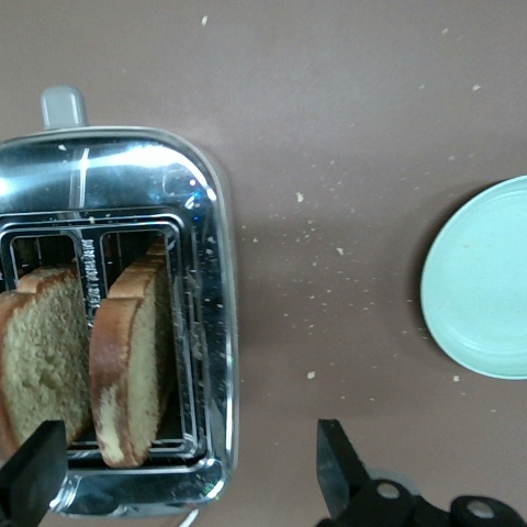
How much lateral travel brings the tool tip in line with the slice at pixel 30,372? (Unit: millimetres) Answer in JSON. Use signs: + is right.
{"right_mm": -90}
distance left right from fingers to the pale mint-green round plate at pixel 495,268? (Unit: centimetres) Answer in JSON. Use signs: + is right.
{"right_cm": 27.7}
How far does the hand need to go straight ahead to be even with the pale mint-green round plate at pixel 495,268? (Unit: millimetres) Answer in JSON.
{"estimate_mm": 250}
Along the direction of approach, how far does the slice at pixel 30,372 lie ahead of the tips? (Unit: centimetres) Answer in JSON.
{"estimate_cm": 5.9}
